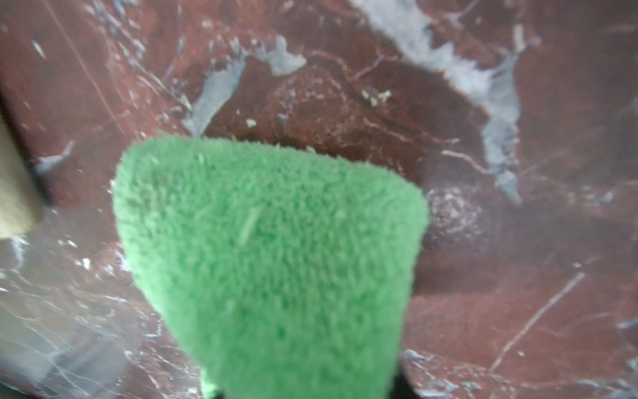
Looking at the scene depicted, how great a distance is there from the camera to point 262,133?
0.078 metres

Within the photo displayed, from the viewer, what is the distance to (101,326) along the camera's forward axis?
18.3 centimetres

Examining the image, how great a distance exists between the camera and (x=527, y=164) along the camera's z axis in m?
0.064

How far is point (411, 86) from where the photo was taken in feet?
0.202

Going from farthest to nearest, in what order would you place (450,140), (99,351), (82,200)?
(99,351) > (82,200) > (450,140)

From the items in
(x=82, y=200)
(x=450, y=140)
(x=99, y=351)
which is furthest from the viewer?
(x=99, y=351)

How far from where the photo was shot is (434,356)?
0.355ft

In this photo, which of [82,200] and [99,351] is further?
[99,351]

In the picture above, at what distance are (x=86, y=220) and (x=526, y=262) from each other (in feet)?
0.670

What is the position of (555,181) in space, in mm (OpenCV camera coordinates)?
(69, -4, 64)

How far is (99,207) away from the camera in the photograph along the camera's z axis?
11.6 centimetres

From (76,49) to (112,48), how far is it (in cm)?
1.6

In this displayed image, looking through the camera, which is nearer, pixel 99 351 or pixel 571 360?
pixel 571 360

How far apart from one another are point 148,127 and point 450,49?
0.104 meters

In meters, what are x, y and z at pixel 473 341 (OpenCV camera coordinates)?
(0.070, 0.060, 0.098)

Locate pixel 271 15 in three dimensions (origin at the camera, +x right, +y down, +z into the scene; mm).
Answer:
(-11, -46, 62)

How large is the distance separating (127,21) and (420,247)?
0.122 metres

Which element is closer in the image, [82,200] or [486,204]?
[486,204]

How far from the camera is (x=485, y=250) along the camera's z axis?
7.8cm

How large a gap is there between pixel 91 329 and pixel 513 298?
293 millimetres

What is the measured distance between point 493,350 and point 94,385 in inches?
15.96

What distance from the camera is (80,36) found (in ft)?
0.252

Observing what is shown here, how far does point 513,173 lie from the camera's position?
6.6 centimetres
